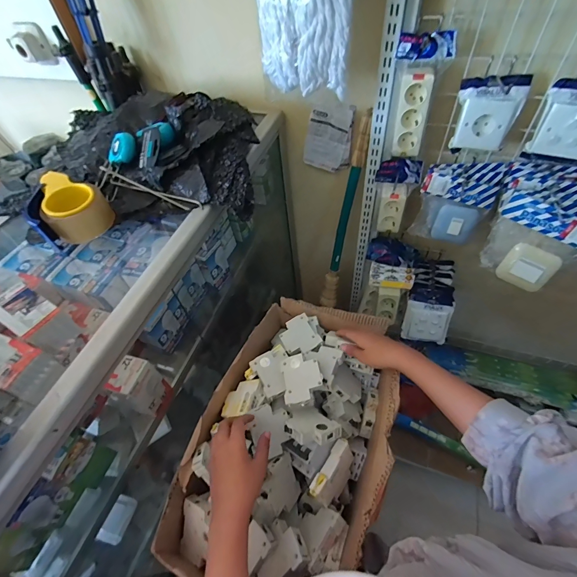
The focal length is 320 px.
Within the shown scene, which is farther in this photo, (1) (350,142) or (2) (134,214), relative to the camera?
(1) (350,142)

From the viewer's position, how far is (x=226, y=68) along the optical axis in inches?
32.26

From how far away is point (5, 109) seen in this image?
1.240 m

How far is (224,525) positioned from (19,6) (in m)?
1.862

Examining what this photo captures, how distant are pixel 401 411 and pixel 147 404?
935 mm

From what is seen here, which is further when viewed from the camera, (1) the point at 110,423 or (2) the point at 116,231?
(1) the point at 110,423

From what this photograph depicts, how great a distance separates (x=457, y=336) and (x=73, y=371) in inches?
52.04

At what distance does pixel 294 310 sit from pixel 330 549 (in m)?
0.388

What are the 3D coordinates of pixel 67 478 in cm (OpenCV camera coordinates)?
(-32.8, 28.3, 47.3)

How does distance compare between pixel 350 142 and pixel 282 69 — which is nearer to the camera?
pixel 282 69

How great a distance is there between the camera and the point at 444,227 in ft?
2.356

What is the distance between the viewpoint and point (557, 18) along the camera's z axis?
535 millimetres

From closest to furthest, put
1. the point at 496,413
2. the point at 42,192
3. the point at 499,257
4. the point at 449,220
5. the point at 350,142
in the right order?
the point at 496,413 → the point at 42,192 → the point at 499,257 → the point at 449,220 → the point at 350,142

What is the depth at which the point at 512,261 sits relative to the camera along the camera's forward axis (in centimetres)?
59.7

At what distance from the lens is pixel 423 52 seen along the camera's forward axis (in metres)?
0.591

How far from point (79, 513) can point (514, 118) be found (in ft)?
3.933

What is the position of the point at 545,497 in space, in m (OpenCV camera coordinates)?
(0.241, 0.196, 0.297)

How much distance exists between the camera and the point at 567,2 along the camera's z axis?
1.731ft

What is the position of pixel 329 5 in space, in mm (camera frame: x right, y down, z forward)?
(65, -447, 515)

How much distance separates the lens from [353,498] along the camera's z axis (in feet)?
1.732

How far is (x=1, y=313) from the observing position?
48.4cm

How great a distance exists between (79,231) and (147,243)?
0.379 feet

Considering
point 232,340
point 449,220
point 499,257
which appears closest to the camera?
point 499,257
